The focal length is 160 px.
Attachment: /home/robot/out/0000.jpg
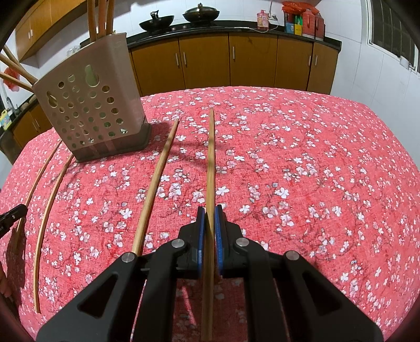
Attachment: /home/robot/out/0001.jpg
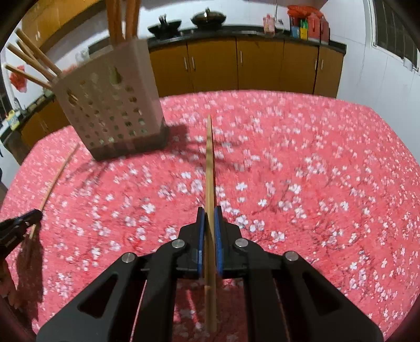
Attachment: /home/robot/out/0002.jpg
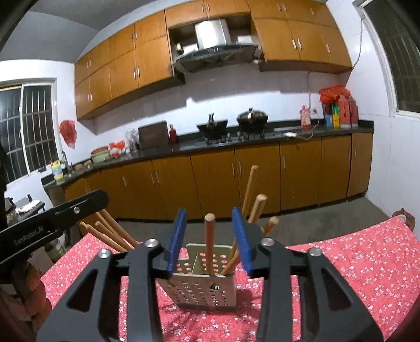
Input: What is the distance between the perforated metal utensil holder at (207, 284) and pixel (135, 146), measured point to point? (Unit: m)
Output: ~2.058 m
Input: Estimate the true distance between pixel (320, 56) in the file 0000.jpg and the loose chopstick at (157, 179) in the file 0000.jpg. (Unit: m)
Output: ~1.737 m
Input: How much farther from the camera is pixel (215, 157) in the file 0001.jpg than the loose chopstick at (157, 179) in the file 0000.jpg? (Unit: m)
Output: 0.031 m
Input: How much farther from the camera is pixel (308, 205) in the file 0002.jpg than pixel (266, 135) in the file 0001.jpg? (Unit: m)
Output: 1.143 m
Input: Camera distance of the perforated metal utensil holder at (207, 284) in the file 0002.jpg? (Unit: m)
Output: ~0.191 m
